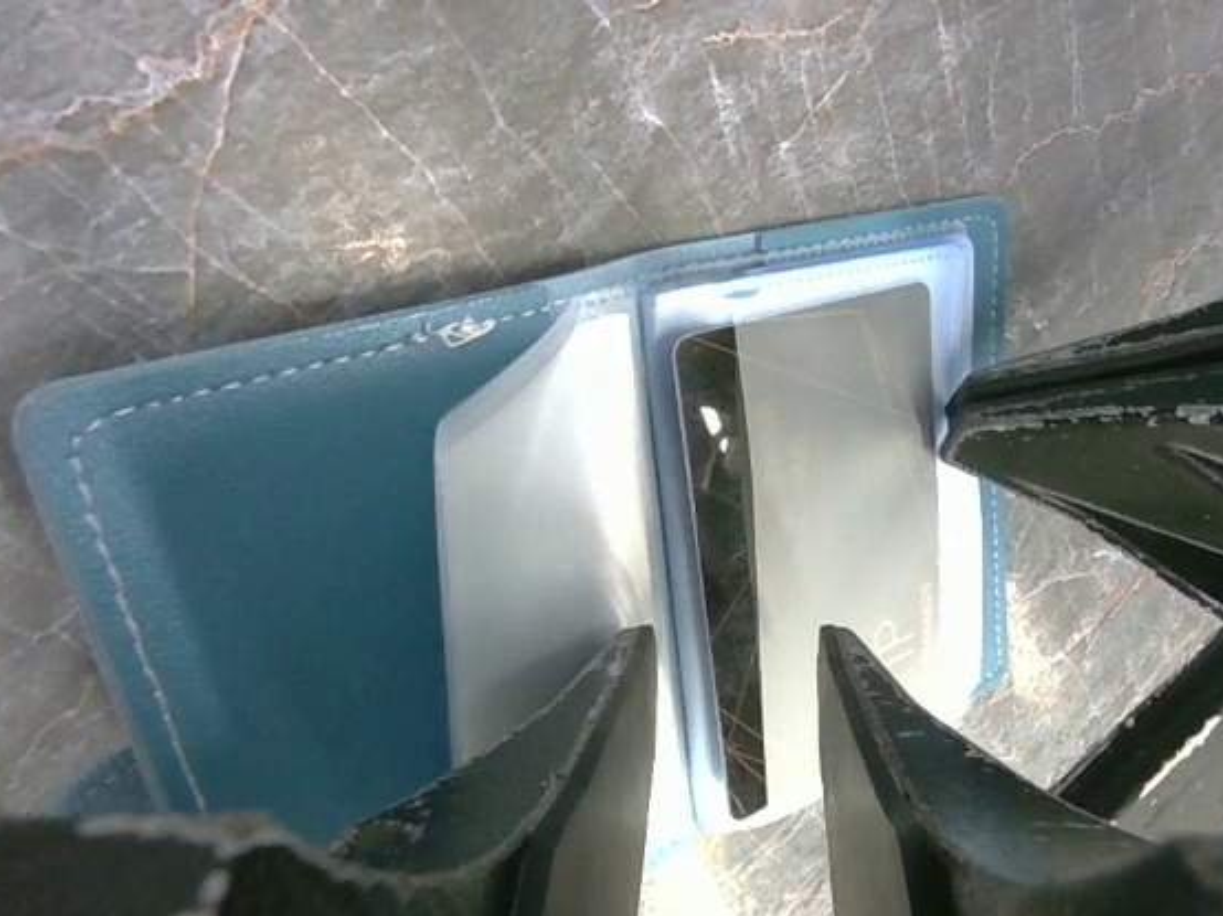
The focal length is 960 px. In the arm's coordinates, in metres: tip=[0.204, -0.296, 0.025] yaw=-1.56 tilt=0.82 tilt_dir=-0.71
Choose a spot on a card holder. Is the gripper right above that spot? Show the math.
Card holder: at (259, 530)
Spot straight below the gripper: (703, 633)
Gap right in the image ~ -0.063 m
Gap up in the image ~ 0.028 m
Image right, in the arm's axes = (cos(yaw), sin(yaw)) = (cos(-1.56), sin(-1.56)) = (0.011, -1.000)
Image up, in the arm's axes = (-sin(yaw), cos(yaw)) = (1.000, 0.011)
Move = gap right * image right + gap up * image up = -0.063 * (0.011, -1.000) + 0.028 * (1.000, 0.011) = (0.027, 0.063) m
New position = tip + move = (0.204, -0.296) + (0.027, 0.063) = (0.231, -0.233) m
Distance to move = sqrt(0.027**2 + 0.063**2) = 0.069 m
Lined up (within 0.02 m)? 0.069 >= 0.02, so no
